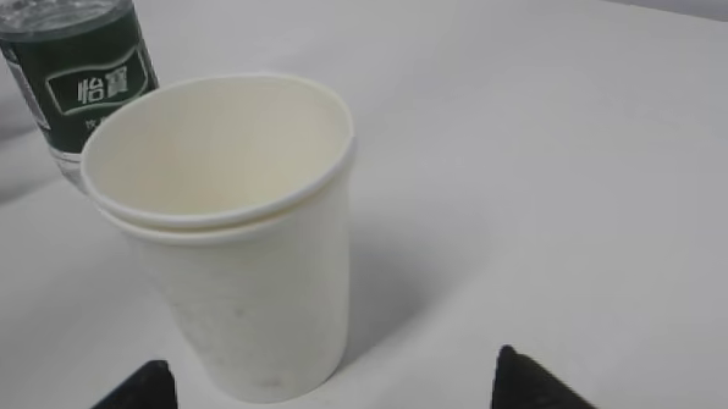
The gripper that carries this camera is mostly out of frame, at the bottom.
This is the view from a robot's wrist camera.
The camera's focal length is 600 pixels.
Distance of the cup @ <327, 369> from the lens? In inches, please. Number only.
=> 8
